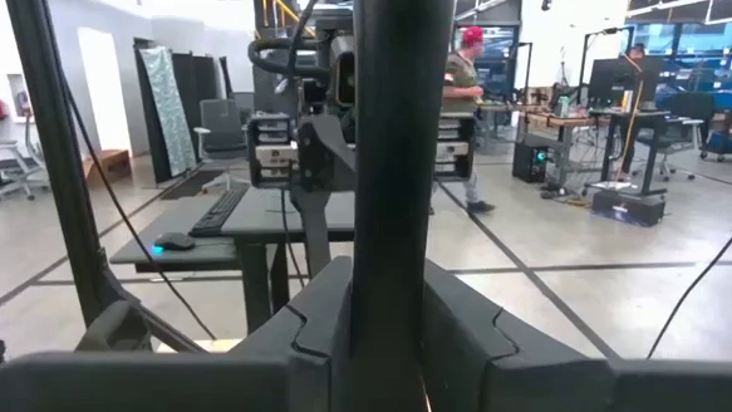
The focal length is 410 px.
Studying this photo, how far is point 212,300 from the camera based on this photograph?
261.7 centimetres

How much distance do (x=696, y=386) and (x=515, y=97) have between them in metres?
6.623

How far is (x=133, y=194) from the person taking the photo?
181.03 inches

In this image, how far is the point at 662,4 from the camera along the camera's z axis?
521.0cm

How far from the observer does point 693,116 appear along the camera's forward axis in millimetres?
4924

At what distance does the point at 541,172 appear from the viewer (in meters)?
5.148

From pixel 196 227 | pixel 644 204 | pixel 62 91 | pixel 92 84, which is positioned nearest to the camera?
pixel 62 91

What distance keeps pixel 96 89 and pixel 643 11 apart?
710.9cm

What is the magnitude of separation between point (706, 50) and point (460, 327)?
279.19 inches

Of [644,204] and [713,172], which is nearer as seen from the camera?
[644,204]

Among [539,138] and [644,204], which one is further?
[539,138]

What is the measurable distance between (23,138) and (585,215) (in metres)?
6.582

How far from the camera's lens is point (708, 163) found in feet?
18.666

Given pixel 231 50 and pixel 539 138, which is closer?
pixel 539 138

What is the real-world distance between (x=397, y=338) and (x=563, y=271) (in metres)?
3.266

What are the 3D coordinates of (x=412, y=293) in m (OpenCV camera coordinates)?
(0.010, 0.018, 0.086)

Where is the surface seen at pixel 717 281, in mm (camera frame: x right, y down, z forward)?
(2361, 510, 2808)

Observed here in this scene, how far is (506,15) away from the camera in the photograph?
233.94 inches

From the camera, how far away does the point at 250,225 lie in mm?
1118

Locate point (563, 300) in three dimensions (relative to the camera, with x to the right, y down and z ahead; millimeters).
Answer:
(1247, 601, 2616)

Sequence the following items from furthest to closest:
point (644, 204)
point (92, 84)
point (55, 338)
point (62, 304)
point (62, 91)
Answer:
point (92, 84)
point (644, 204)
point (62, 304)
point (55, 338)
point (62, 91)

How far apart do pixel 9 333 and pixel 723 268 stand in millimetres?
4677

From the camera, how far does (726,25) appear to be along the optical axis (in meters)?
5.252
